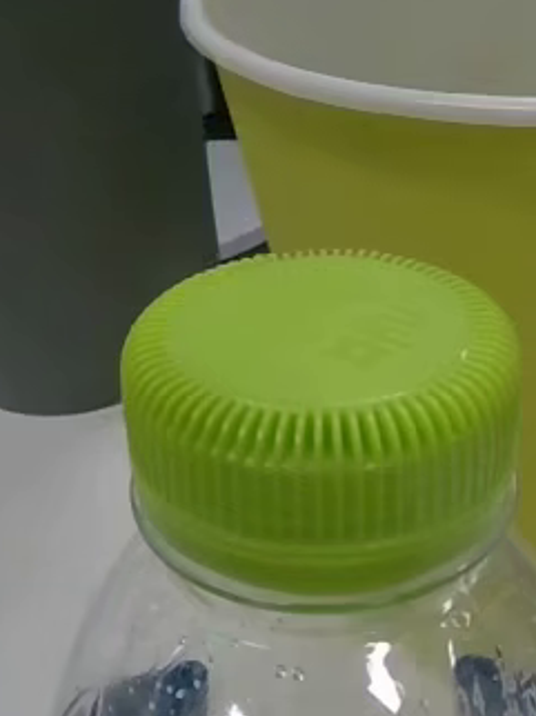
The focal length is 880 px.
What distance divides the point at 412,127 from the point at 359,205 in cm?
2.7

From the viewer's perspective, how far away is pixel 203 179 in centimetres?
46.4

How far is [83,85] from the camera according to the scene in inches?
14.46

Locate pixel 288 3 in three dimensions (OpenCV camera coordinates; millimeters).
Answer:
(7, -110, 277)

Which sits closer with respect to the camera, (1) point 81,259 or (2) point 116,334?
(1) point 81,259

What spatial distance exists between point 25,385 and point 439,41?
0.273 m

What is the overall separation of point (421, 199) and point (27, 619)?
277mm

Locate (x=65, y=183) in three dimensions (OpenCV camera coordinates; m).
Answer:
(-0.086, -0.075, 0.388)

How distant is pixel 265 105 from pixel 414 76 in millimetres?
147

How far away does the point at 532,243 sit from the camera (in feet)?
0.559

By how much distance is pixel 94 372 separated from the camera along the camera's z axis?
1.513ft

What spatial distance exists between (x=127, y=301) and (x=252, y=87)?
26.2cm

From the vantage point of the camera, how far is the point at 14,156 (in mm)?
373

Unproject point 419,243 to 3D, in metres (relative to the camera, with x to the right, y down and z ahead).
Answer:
(0.032, -0.024, 0.183)

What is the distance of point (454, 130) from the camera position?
6.25 inches

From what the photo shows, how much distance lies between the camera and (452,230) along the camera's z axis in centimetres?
17.7

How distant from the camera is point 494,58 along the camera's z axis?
325 mm

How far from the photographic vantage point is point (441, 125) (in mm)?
159

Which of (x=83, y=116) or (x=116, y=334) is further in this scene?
(x=116, y=334)

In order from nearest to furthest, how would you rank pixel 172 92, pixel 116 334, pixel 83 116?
pixel 83 116
pixel 172 92
pixel 116 334

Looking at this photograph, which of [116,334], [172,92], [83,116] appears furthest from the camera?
[116,334]

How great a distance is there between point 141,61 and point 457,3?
0.139 metres

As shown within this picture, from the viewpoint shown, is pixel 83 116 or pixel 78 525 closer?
pixel 83 116
